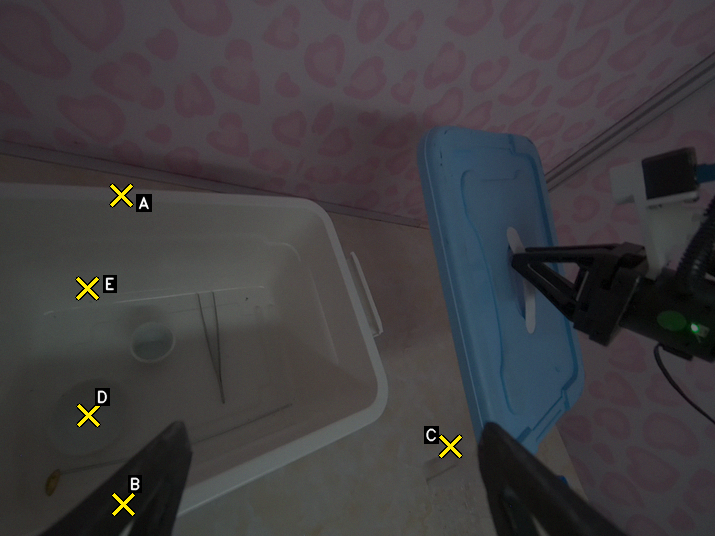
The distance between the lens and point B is 6 cm.
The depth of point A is 24 cm.
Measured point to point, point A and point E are 14 cm apart.
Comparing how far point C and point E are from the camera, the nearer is point E.
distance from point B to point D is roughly 31 cm
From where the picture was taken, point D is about 27 cm away.
